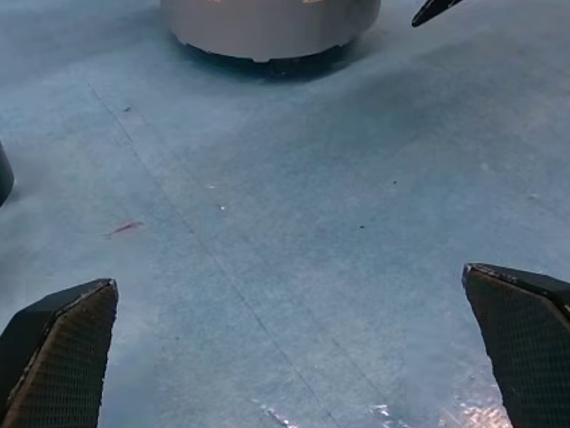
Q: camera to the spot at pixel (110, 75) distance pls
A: 21.2 cm
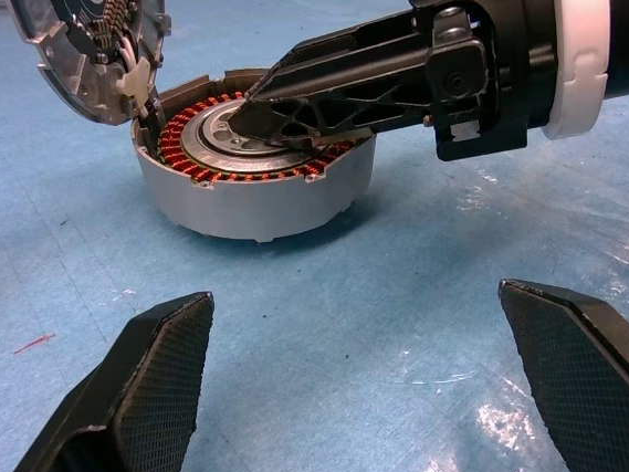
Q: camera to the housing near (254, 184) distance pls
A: 14.0 cm
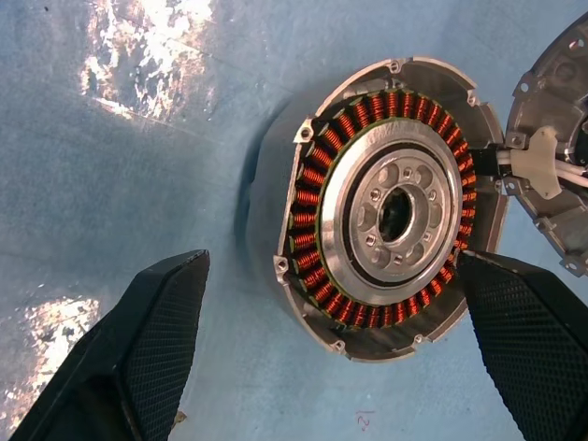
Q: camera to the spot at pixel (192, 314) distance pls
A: 8.8 cm
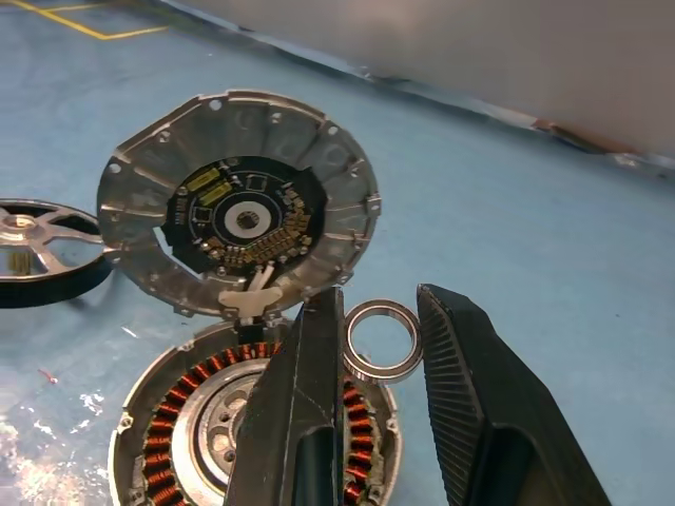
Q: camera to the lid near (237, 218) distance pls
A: 14.8 cm
